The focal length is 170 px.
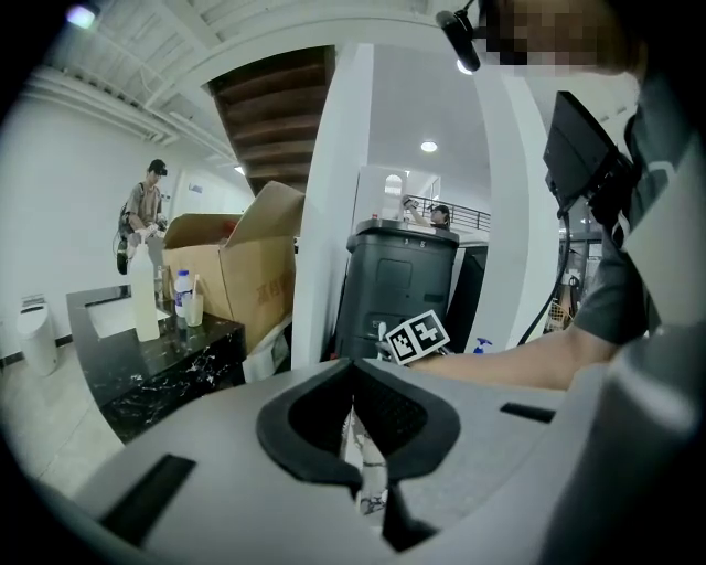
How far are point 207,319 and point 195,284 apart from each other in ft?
0.476

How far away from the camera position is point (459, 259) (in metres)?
1.019

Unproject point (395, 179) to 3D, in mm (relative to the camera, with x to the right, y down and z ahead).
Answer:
(530, -1189, 1776)

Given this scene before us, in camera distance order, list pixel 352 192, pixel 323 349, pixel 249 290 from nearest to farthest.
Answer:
1. pixel 249 290
2. pixel 323 349
3. pixel 352 192

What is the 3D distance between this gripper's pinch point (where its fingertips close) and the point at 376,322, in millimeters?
708

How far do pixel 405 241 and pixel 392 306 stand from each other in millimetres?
313

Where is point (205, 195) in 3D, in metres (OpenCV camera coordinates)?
(-2.849, -1.630, 2.436)

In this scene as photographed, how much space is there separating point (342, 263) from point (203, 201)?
3.255 m

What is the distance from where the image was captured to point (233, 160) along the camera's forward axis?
2.460m

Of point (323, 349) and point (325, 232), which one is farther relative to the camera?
point (323, 349)

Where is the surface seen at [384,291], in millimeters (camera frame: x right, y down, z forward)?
(157, 62, 769)

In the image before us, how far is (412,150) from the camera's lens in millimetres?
4395

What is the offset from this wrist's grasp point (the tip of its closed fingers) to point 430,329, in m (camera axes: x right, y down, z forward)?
(0.131, 0.035, 0.157)

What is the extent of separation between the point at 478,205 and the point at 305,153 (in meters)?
6.526

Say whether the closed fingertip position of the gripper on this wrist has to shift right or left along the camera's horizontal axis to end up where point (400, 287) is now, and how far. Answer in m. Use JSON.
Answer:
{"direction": "right", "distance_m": 0.227}

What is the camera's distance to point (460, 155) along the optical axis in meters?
4.236

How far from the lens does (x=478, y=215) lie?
534.3 centimetres

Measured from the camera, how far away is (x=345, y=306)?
0.870m

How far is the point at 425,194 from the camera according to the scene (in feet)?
16.559

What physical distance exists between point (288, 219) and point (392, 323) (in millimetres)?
708

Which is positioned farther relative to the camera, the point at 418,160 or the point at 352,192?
the point at 418,160

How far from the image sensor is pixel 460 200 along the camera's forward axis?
201.29 inches

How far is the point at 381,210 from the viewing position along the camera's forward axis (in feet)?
5.969

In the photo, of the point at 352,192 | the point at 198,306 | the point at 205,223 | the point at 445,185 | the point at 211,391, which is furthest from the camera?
the point at 445,185

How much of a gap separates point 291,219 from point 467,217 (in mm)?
6916

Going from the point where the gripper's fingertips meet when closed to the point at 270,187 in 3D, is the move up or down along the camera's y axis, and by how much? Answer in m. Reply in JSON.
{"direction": "up", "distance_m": 0.319}
